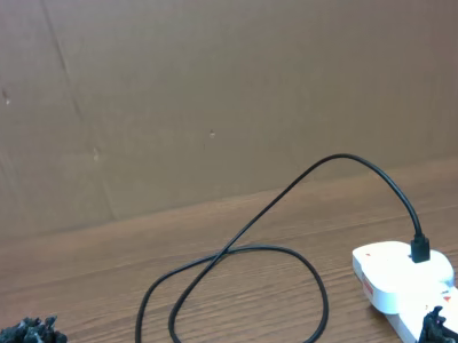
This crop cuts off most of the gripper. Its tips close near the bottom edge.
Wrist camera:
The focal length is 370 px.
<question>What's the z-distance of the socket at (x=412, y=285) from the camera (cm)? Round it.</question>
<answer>about 29 cm</answer>
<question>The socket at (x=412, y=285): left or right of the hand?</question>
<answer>right</answer>
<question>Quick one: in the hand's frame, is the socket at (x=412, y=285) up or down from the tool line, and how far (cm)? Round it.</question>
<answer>11 cm down</answer>
